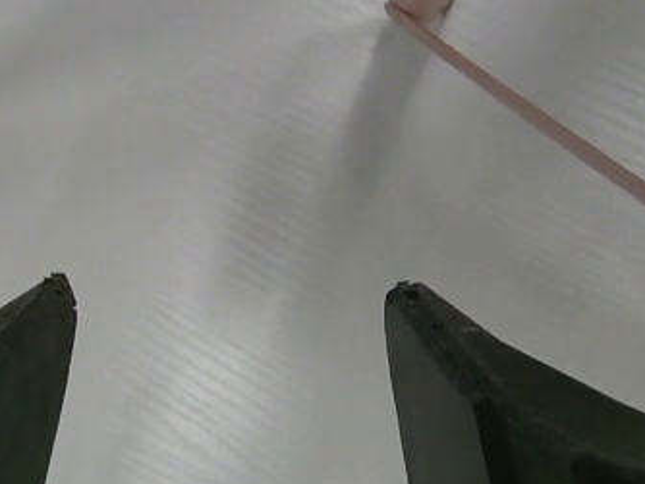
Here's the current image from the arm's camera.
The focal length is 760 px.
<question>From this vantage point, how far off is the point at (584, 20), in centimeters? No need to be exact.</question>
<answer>28</answer>
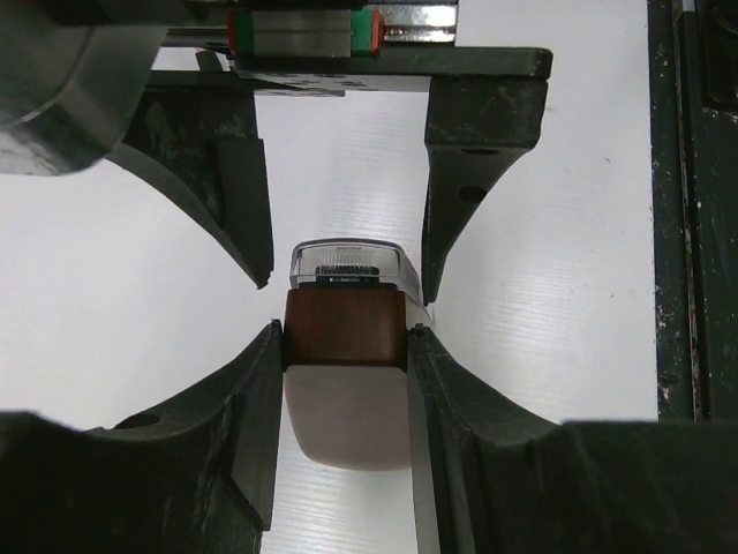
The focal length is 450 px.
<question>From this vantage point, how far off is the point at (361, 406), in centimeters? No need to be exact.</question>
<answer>16</answer>
